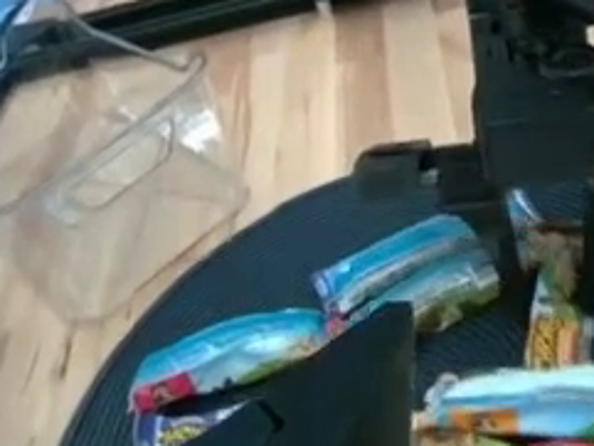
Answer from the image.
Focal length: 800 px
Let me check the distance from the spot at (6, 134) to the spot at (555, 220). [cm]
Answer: 51.6
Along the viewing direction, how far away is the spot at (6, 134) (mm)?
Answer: 743
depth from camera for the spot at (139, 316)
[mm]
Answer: 521
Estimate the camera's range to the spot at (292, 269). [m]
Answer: 0.501
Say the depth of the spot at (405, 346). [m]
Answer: 0.094
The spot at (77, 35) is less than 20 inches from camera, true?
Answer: No.
